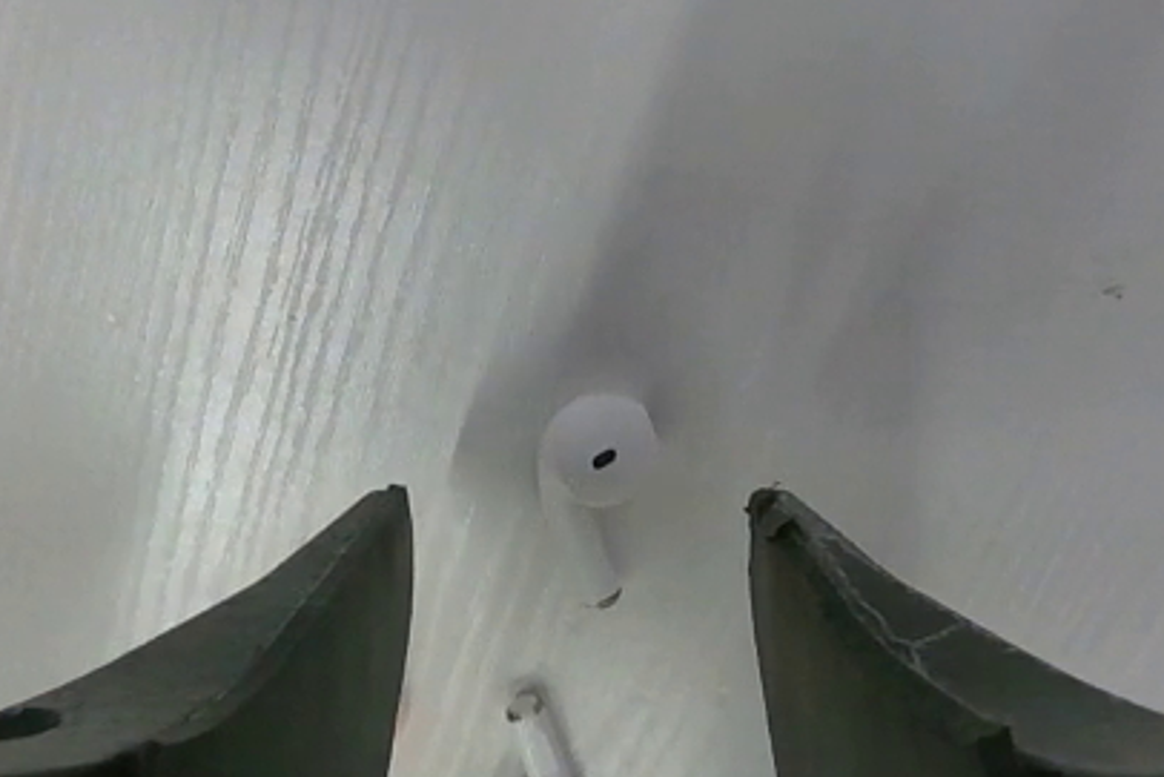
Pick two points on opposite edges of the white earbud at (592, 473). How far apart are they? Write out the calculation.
Physical span ≈ 2.6 cm
Endpoints: (569, 560), (613, 396)
Span in the image = √((613 − 569)² + (560 − 396)²) = 170 px
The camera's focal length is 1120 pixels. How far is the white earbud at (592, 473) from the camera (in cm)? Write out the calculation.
Distance from the camera = focal length × physical span / span in the image = 1120 × 2.6 / 170 = 17.1 cm
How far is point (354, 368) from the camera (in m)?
0.164
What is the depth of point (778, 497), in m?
0.149
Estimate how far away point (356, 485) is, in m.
0.169
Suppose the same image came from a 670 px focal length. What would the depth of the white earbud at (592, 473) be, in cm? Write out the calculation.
Distance from the camera = focal length × physical span / span in the image = 670 × 2.6 / 170 = 10.2 cm
